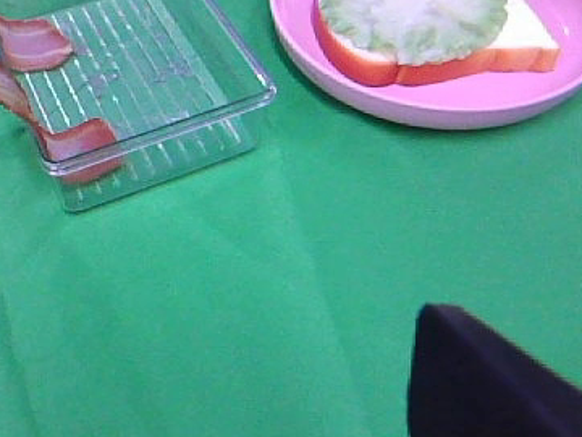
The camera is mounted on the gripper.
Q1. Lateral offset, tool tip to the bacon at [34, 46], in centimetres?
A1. left: 8.8 cm

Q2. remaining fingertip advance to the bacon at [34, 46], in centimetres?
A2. roughly 42.0 cm

